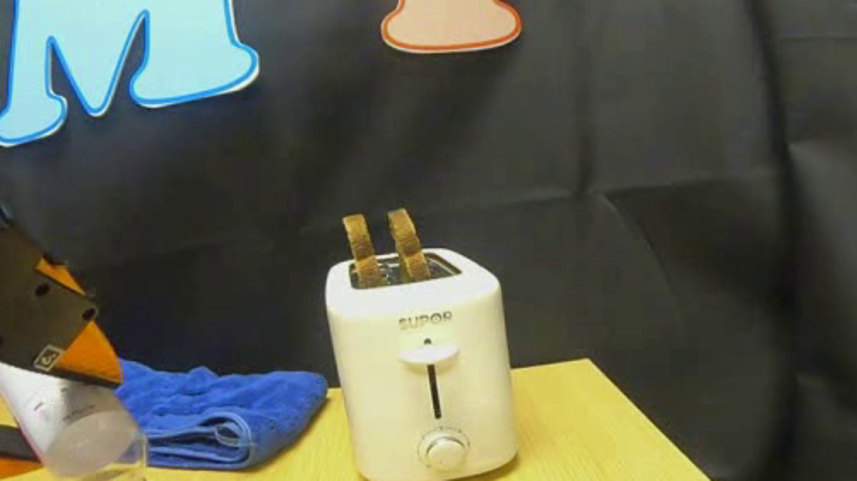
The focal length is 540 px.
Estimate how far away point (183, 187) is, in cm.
53.7
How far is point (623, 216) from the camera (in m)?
0.579
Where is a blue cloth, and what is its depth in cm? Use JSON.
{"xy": [223, 421], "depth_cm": 42.7}
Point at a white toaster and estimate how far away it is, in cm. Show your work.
Pixel: (419, 332)
Edge pixels: (339, 380), (506, 353)
Size in the image = √((506 − 339)² + (380 − 353)²) = 169 px
True size ≈ 11.5 cm
Distance = focal length × true size / size in the image = 540 × 11.5 / 169 = 36.7 cm
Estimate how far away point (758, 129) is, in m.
0.464
